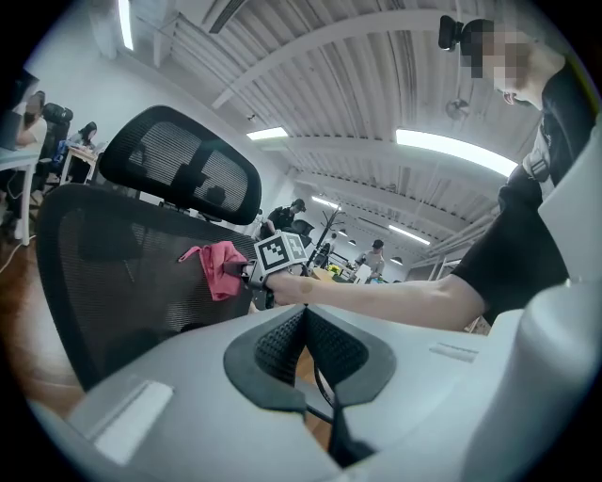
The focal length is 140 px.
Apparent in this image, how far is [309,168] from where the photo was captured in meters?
3.98

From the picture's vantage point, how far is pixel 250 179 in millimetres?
321

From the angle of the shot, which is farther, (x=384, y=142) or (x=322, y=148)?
(x=322, y=148)

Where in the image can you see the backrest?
(114, 274)

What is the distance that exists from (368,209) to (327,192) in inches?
54.30

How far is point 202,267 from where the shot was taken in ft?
0.92

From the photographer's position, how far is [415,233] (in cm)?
326.2

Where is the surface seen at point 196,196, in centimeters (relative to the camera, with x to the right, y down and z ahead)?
(-23.7, -9.0, 26.3)

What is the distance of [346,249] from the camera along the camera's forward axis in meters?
4.61

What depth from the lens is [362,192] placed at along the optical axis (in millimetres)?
3267

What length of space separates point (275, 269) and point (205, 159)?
0.27 m

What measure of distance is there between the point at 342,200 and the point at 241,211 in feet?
14.94

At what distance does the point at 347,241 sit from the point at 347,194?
171.2 centimetres

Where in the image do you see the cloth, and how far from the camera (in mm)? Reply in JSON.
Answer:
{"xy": [223, 268], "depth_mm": 307}

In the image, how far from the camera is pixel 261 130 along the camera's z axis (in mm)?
2154

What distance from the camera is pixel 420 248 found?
3807mm

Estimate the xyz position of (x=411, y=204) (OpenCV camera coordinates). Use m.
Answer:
(2.362, -0.711, 2.635)

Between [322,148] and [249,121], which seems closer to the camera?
[322,148]

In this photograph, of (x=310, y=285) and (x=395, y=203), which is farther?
(x=395, y=203)
